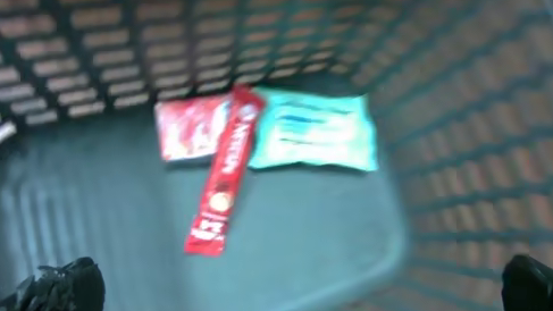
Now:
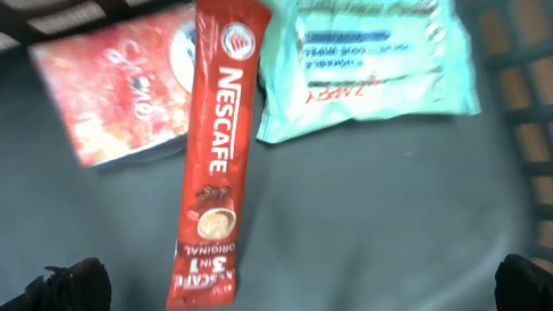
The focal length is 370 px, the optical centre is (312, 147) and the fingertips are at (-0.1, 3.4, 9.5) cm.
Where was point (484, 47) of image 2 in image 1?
[382, 136]
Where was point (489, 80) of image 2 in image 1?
[388, 155]
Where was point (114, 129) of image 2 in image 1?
[181, 144]
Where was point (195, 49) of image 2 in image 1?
[227, 114]
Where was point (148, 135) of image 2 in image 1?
[196, 150]
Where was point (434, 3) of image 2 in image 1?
[353, 110]
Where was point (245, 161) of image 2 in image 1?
[241, 171]
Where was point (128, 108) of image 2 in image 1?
[190, 136]
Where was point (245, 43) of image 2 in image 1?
[251, 114]
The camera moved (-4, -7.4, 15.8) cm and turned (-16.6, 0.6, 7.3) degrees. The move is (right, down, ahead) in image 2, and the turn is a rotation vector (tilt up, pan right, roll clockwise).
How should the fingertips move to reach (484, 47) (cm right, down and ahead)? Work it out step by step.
In image 1: (382, 136)
Lens distortion: small
Corrected for the turn = (382, 136) rotated by (16.6, -0.6, -7.3) degrees = (373, 16)
Disparity in x = 373 − 484 = -111 px
Pixels from centre = 373 − 312 = 61 px
Depth = (focal length × move right − pixels from centre × move ahead) / disparity = (370 × (-4) − 61 × 15.8) / (-111) = (-1480 − 963.8) / (-111) = -2443.8 / (-111) = 22.0 cm
Right of the camera = (x − centre x) × depth / focal length = (484 − 312) × 22.0 / 370 = 10.2 cm
Down from the camera = (y − centre y) × depth / focal length = (47 − 147) × 22.0 / 370 = -5.9 cm
Offset = (right, down, depth) − fingertips = (10.2, -5.9, 22.0) − (-0.1, 3.4, 9.5) = (10.3, -9.3, 12.5) cm
Would the fingertips close on that exact spot? no
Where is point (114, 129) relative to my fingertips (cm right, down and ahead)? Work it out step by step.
In image 1: (181, 144)
Lens distortion: small
Corrected for the turn = (181, 144) rotated by (16.6, -0.6, -7.3) degrees = (165, 52)
Disparity in y = 52 − 129 = -77 px
Pixels from centre = 52 − 147 = -95 px
Depth = (focal length × move down − pixels from centre × move ahead) / disparity = (370 × (-7.4) − (-95) × 15.8) / (-77) = (-2738 − (-1501)) / (-77) = -1237 / (-77) = 16.1 cm
Right of the camera = (x − centre x) × depth / focal length = (114 − 312) × 16.1 / 370 = -8.6 cm
Down from the camera = (y − centre y) × depth / focal length = (129 − 147) × 16.1 / 370 = -0.8 cm
Offset = (right, down, depth) − fingertips = (-8.6, -0.8, 16.1) − (-0.1, 3.4, 9.5) = (-8.5, -4.2, 6.6) cm
Would the fingertips close on that exact spot? no
